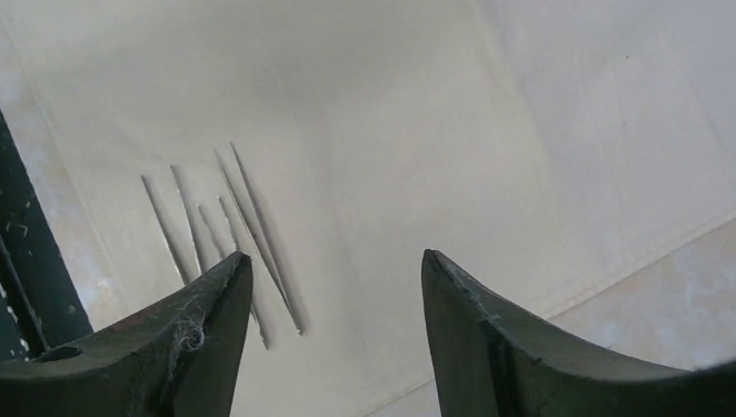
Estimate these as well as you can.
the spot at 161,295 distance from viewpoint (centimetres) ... 30
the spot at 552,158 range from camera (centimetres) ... 34
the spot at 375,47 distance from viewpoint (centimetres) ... 33
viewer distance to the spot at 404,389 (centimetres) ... 32
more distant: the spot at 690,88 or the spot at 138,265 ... spot at 690,88
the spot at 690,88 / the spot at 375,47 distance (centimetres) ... 23
